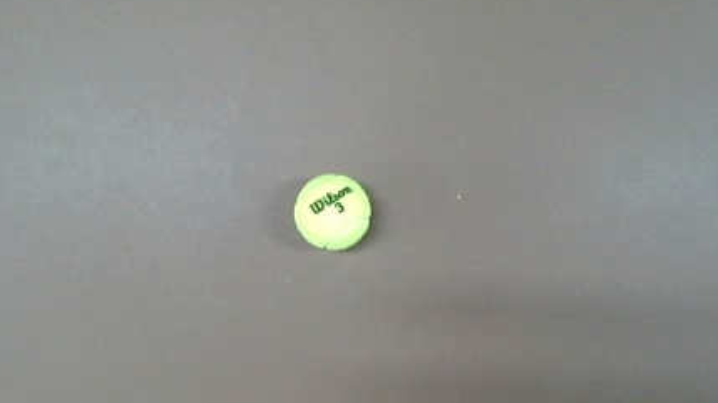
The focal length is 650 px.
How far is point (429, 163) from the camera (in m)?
0.626
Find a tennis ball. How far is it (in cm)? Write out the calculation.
Location: (332, 211)
Endpoints: (295, 212), (370, 212)
Size in the image = 370 − 295 = 75 px
Real size ≈ 6.7 cm
Depth = focal length × real size / size in the image = 650 × 6.7 / 75 = 58.1 cm
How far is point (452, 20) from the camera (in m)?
0.612
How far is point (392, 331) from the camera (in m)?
0.642
